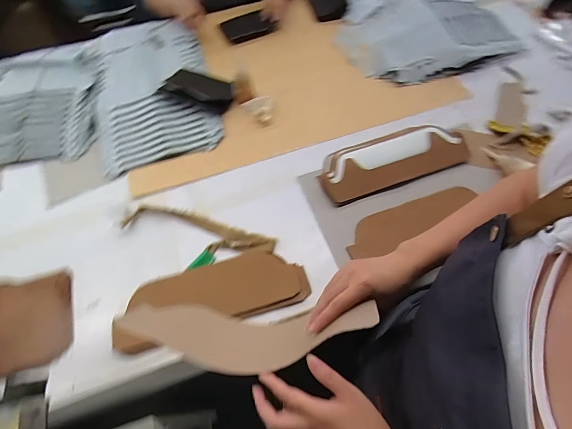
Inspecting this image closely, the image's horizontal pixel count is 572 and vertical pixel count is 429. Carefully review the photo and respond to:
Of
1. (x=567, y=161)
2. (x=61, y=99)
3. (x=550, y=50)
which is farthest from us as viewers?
(x=550, y=50)

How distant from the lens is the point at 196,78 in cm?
108.2

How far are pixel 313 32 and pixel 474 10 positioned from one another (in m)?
0.64

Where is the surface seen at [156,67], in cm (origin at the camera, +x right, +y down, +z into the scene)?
(-44.1, -50.2, 111.8)

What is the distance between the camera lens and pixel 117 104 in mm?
1044

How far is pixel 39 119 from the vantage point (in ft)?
3.30

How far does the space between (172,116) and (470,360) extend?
0.99 m

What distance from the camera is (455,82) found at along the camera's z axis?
3.529ft

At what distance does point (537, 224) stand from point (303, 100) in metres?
0.84

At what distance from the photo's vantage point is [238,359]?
1.454ft

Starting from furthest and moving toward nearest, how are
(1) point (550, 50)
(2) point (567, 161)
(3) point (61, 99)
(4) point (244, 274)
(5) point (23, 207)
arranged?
1. (1) point (550, 50)
2. (3) point (61, 99)
3. (5) point (23, 207)
4. (4) point (244, 274)
5. (2) point (567, 161)

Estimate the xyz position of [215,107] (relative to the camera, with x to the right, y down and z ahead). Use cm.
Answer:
(-22.0, -33.2, 101.8)

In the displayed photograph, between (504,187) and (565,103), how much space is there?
839 mm

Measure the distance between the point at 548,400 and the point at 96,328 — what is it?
80.5 centimetres

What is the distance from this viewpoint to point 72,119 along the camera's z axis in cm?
101.0

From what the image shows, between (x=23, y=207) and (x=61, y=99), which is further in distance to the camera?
(x=61, y=99)

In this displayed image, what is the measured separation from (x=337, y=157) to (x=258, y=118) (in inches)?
10.81

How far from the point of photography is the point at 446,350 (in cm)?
29.2

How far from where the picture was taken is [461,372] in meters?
0.27

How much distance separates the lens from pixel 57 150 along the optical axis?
975 millimetres

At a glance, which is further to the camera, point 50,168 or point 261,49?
point 261,49

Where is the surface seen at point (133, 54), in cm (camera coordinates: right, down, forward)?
(-52.4, -54.9, 112.4)
